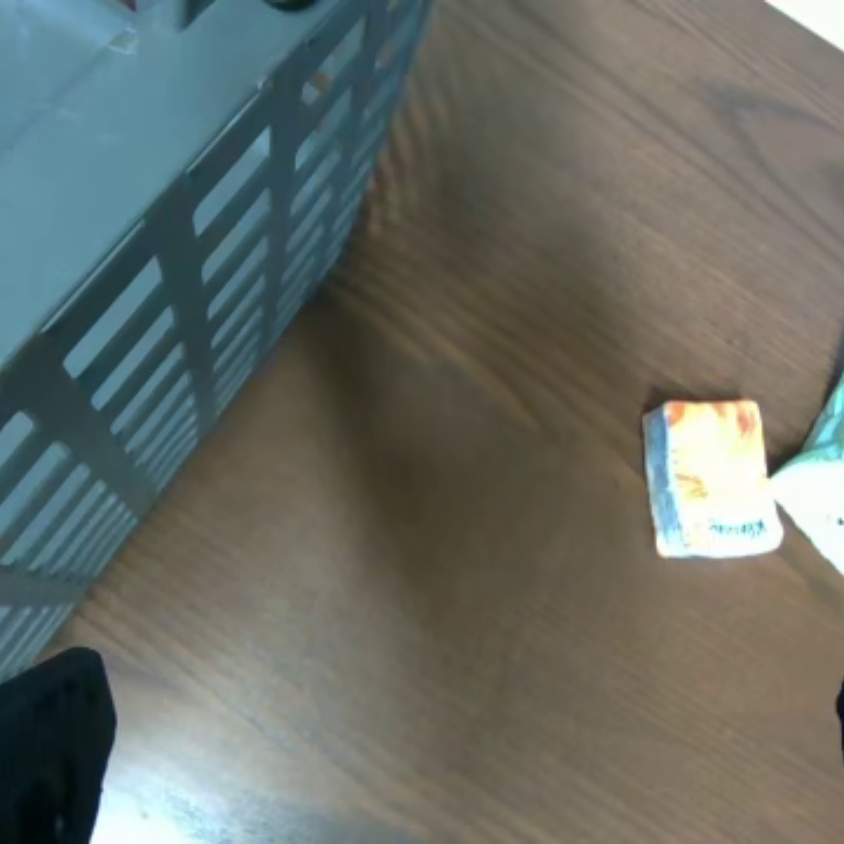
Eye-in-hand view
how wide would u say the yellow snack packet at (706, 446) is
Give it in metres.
0.056 m
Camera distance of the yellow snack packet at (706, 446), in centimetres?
36.9 cm or so.
